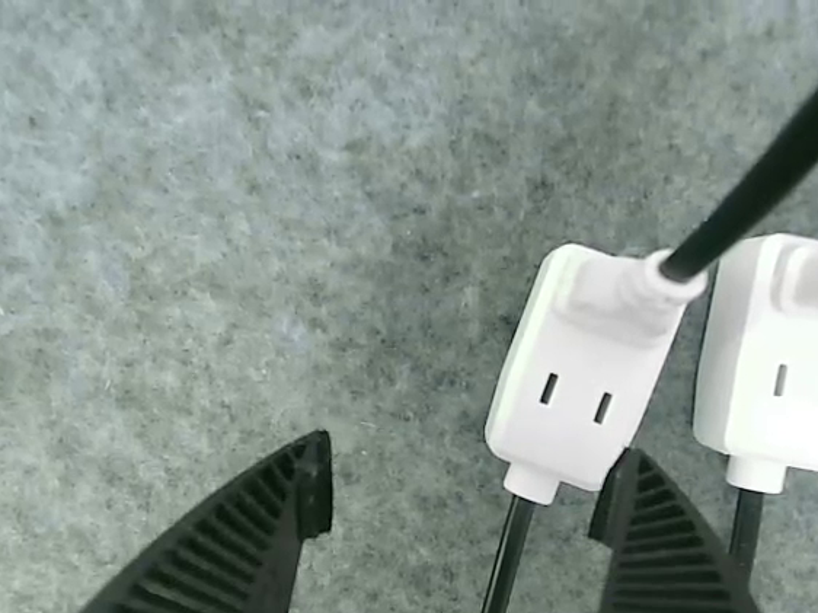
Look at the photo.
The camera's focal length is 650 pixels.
To touch the dark lead, would the camera have to travel farther than the white plug is from it? Answer: No
Measuring in pixels up from the bottom edge of the photo, is the dark lead at a greater height than the white plug? Answer: Yes
When painting this scene from back to front, would the dark lead be painted after the white plug? Answer: Yes
When a scanner sweeps this picture from top to bottom, does it reach the white plug earlier than the dark lead? Answer: No
